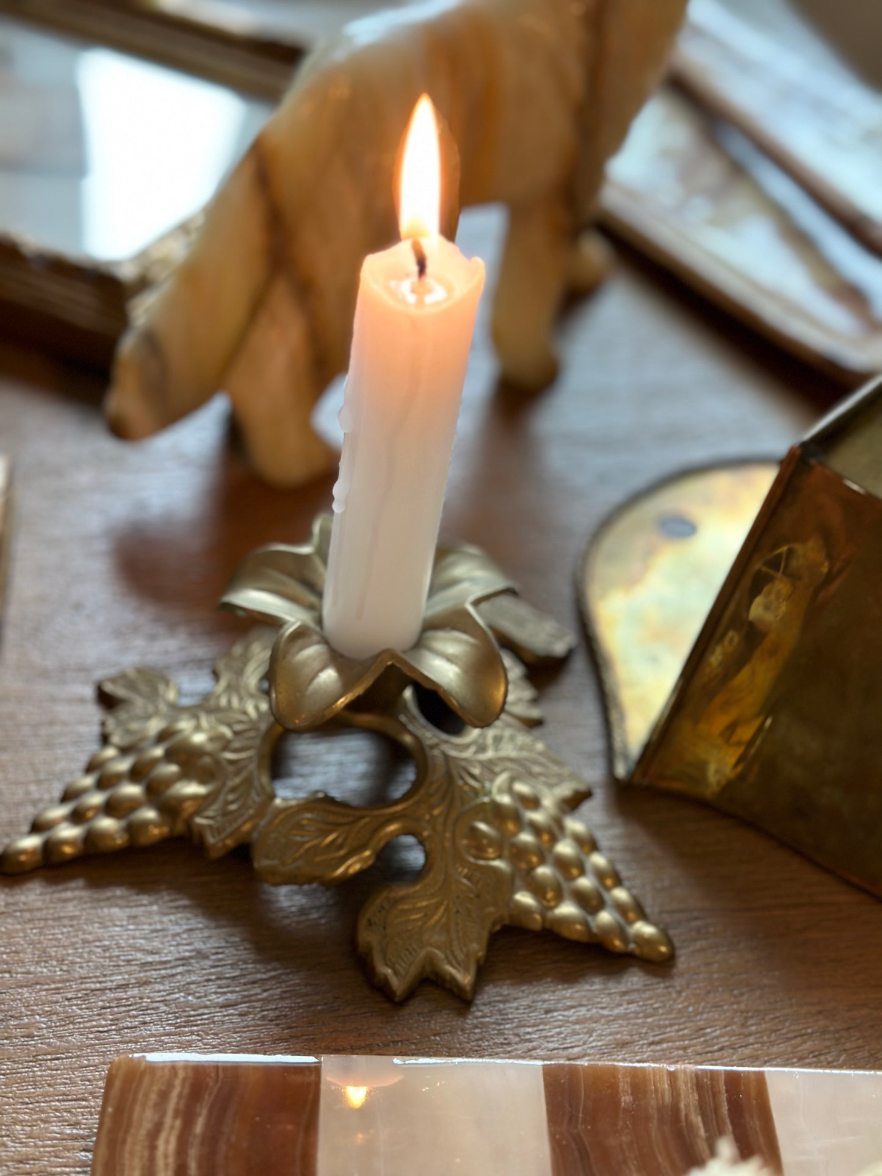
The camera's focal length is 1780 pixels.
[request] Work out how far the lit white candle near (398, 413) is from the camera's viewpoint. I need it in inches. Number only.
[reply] 12.6
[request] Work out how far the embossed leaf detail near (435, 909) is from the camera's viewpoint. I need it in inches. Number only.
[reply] 14.0
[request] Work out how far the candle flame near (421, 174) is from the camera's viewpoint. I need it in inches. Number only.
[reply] 12.7
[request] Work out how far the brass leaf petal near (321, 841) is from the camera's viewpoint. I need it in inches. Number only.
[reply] 14.2
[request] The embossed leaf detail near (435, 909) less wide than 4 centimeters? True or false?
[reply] true
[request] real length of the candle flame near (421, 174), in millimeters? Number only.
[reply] 26
